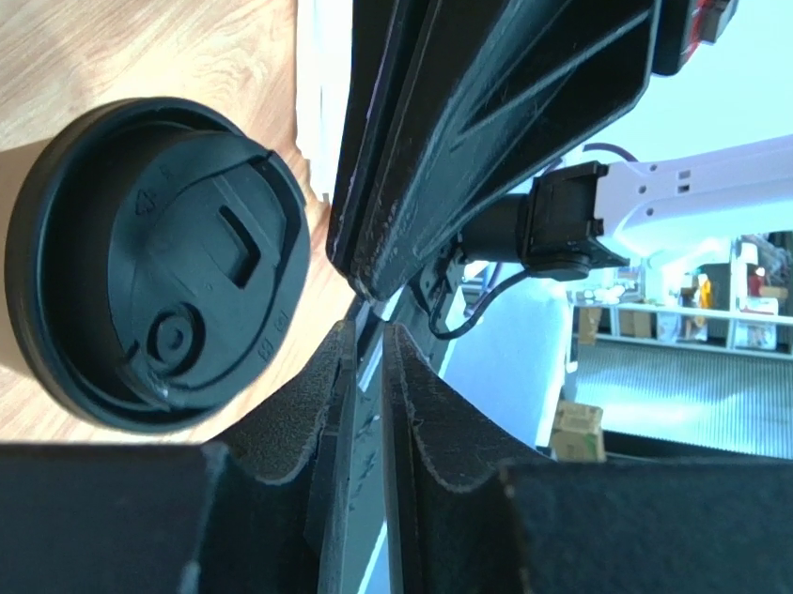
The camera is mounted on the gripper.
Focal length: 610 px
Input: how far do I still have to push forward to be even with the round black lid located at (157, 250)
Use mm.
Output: ~10 millimeters
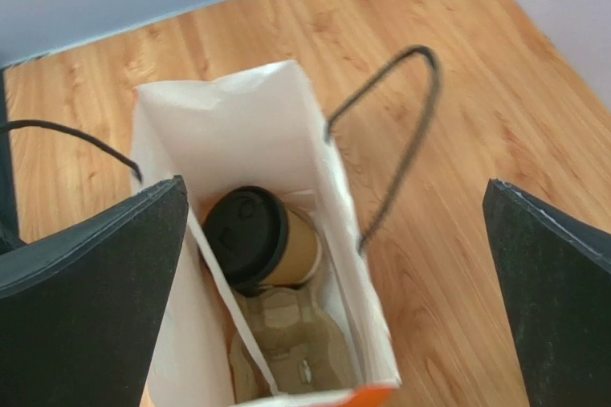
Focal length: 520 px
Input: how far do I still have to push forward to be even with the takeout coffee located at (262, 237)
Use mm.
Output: ~126 millimeters
